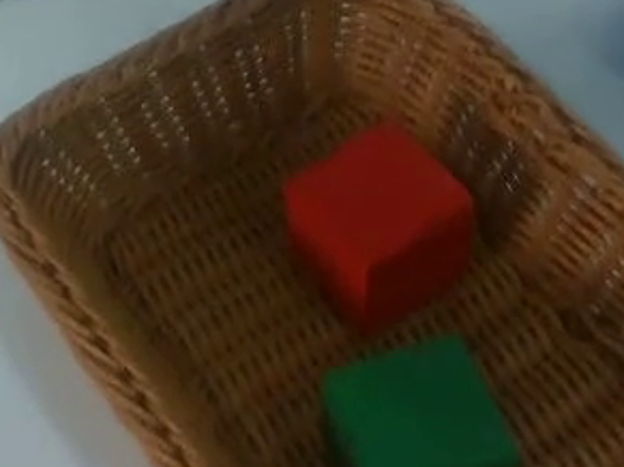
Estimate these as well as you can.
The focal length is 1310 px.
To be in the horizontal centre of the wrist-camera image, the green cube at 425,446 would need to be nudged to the left.
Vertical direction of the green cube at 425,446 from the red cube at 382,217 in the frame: down
